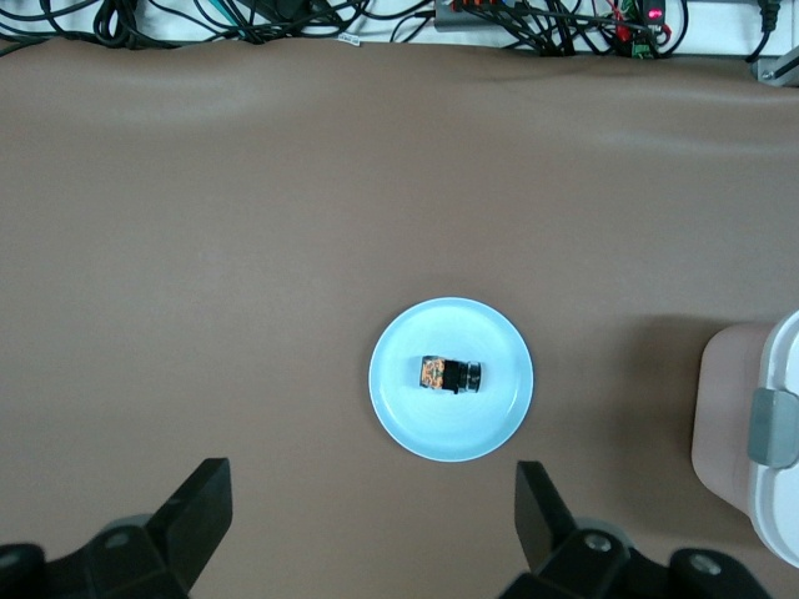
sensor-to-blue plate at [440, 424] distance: 562 mm
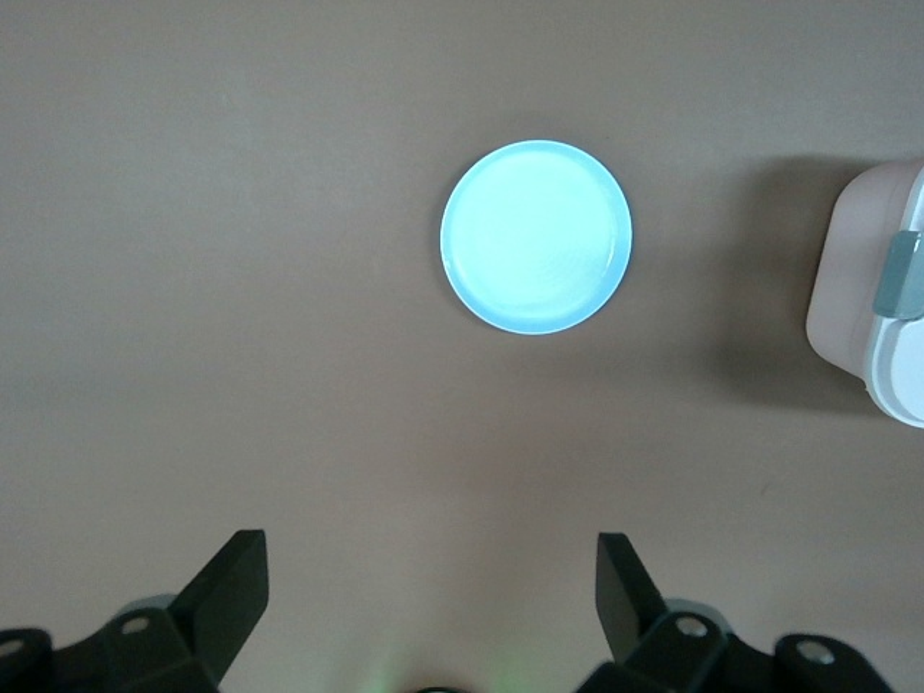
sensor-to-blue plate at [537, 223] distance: 555 mm
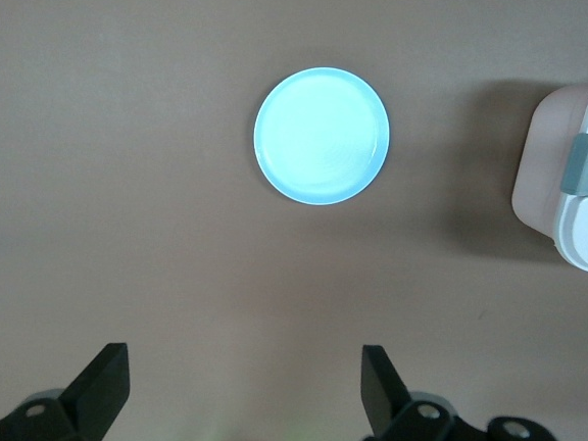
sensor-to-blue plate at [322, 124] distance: 554 mm
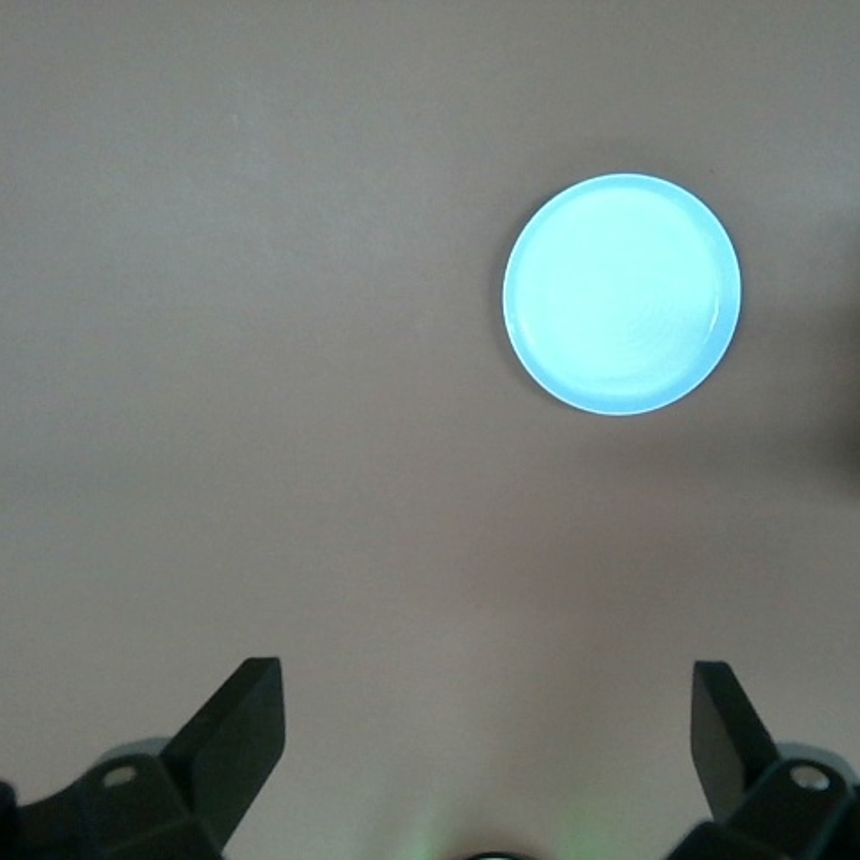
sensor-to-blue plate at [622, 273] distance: 554 mm
